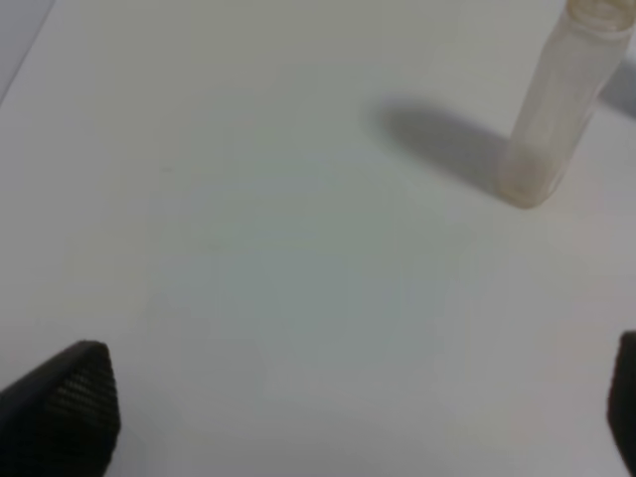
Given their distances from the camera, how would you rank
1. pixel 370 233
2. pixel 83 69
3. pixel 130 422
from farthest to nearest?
pixel 83 69, pixel 370 233, pixel 130 422

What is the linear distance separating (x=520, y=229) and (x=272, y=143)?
0.179 metres

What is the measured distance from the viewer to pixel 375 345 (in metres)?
0.330

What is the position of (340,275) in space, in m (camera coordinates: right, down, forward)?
(0.014, 0.024, 0.359)

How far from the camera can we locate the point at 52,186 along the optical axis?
1.319 feet

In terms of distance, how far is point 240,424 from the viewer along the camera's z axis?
0.984 feet

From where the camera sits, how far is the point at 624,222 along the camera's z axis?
392 millimetres

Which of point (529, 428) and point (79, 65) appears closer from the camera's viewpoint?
point (529, 428)

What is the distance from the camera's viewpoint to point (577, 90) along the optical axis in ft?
1.122

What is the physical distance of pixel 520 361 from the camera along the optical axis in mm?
326

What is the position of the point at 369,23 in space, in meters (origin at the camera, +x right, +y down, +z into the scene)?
(0.046, -0.187, 0.536)

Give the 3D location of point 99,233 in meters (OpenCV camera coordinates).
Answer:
(-0.135, -0.001, 0.377)

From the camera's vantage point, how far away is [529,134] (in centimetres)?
37.4

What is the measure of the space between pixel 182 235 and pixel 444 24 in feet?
1.034

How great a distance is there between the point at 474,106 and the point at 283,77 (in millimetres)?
151

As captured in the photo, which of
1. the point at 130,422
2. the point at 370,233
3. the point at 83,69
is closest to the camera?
the point at 130,422

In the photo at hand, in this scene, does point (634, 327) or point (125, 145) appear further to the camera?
point (125, 145)

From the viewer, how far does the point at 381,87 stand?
47.7 centimetres

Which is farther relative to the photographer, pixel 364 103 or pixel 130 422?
pixel 364 103

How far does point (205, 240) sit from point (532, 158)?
8.28 inches

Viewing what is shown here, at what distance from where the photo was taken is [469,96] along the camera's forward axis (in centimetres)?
47.2

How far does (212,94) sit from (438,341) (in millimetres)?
260

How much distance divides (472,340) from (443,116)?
0.628 ft
